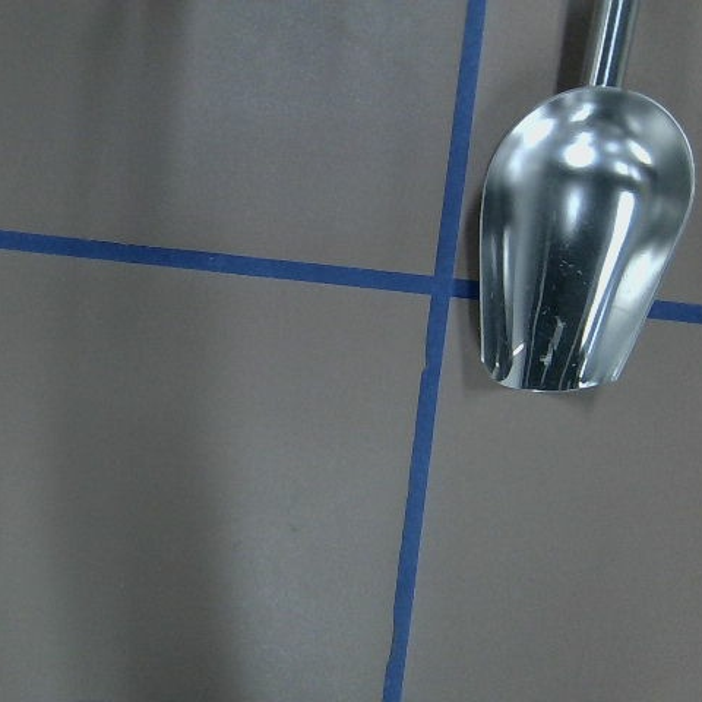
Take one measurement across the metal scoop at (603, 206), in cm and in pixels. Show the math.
Physical size ≈ 9.2 cm
Edge pixels: (492, 161), (679, 238)
Size in pixels = √((679 − 492)² + (238 − 161)²) = 202 px
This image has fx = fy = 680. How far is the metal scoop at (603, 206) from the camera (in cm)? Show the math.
Distance = focal length × physical size ÷ size in pixels = 680 × 9.2 ÷ 202 = 31.0 cm
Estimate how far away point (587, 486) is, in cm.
35.3
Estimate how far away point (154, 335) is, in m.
0.357
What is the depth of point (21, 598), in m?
0.362
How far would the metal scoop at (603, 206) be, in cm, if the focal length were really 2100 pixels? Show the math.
Distance = focal length × physical size ÷ size in pixels = 2100 × 9.2 ÷ 202 = 95.6 cm
